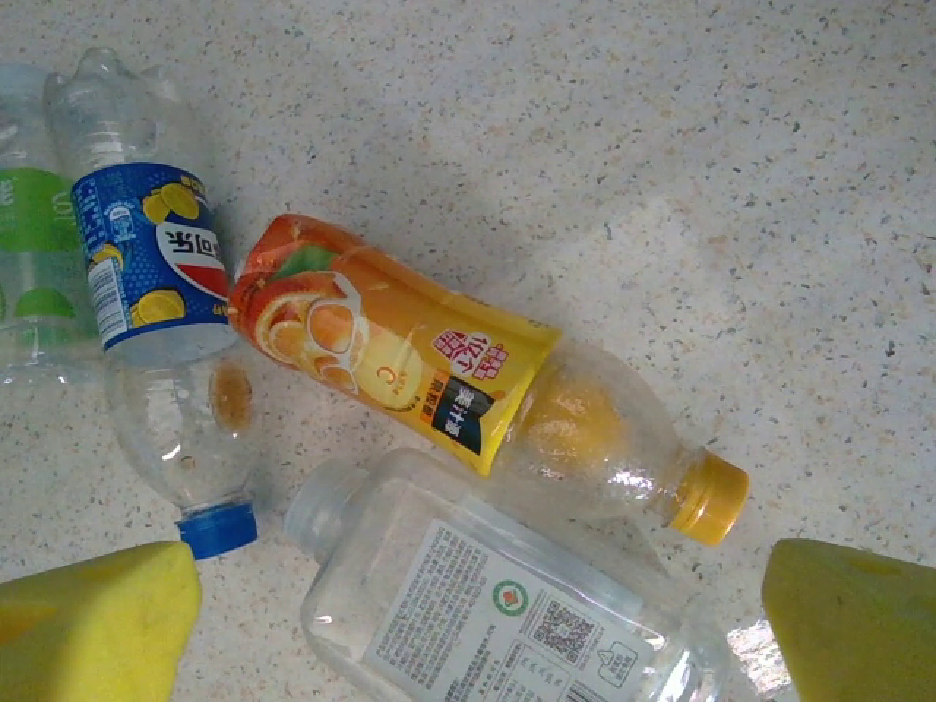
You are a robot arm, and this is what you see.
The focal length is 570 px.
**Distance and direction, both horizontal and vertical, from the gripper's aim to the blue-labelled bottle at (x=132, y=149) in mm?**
154 millimetres left and 43 millimetres up

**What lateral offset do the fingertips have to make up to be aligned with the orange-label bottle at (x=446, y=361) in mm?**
10 millimetres left

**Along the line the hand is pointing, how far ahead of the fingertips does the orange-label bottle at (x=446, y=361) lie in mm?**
Approximately 111 millimetres

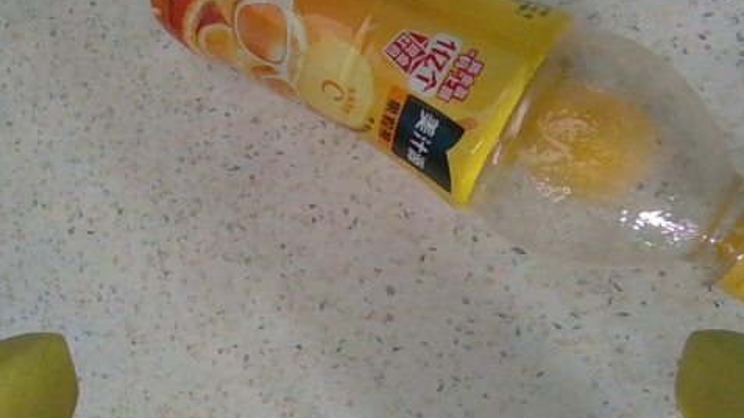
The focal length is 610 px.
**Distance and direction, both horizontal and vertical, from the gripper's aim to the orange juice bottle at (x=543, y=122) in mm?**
42 millimetres right and 10 millimetres up

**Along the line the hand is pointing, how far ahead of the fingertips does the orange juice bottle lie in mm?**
Approximately 66 millimetres

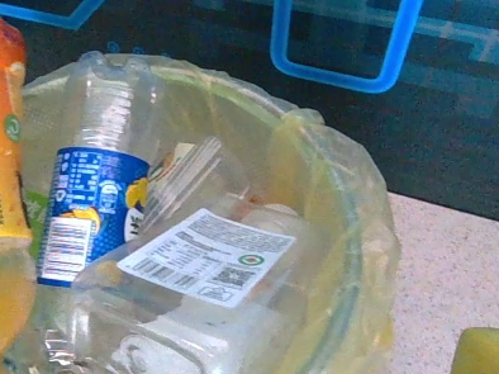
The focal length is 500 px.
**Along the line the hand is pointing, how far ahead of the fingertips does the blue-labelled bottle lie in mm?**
Approximately 195 millimetres

